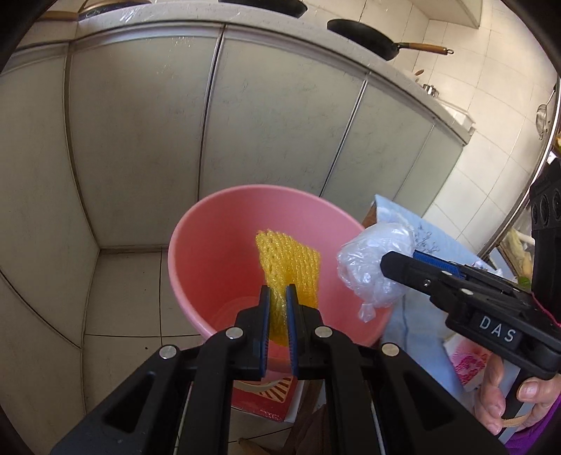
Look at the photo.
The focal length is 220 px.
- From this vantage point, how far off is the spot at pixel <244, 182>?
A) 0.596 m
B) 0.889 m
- A
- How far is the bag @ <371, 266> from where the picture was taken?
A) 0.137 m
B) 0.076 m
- A
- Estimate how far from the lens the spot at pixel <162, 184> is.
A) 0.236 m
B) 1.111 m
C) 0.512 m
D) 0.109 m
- C
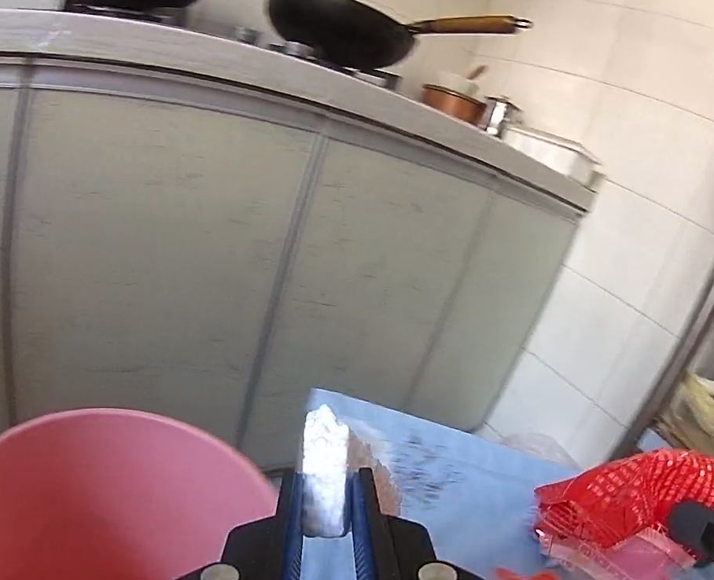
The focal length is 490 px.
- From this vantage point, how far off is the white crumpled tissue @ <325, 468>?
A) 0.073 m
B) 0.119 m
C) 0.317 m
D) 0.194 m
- B
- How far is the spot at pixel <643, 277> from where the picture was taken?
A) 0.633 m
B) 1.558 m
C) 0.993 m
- C
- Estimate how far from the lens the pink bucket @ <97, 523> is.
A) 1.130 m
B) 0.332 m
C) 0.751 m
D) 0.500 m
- B
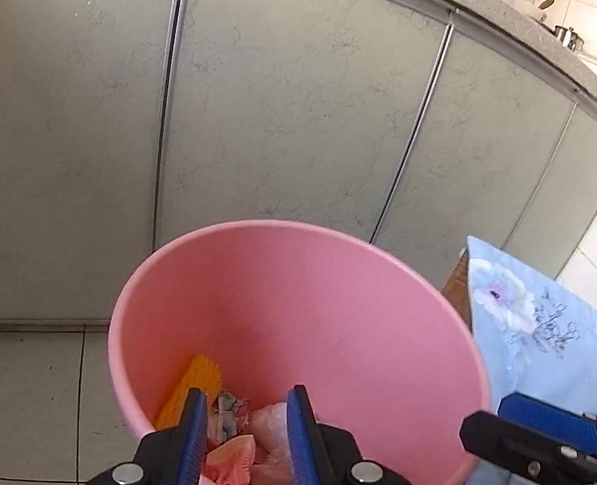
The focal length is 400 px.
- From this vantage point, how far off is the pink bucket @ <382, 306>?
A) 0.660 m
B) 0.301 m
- B
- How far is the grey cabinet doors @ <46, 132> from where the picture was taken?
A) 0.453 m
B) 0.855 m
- A
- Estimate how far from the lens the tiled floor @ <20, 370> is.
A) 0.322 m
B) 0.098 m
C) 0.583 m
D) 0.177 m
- C
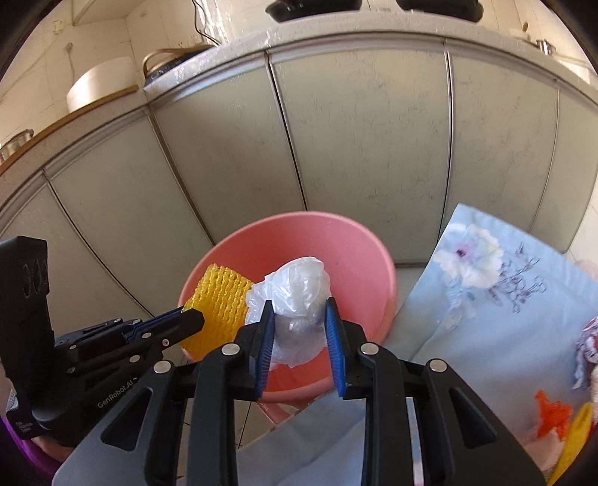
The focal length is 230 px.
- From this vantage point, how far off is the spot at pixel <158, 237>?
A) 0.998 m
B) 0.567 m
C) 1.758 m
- B
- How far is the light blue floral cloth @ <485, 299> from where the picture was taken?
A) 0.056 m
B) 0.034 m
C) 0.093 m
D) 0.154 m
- D
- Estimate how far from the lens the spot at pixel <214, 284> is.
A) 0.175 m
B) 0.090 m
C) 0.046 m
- A
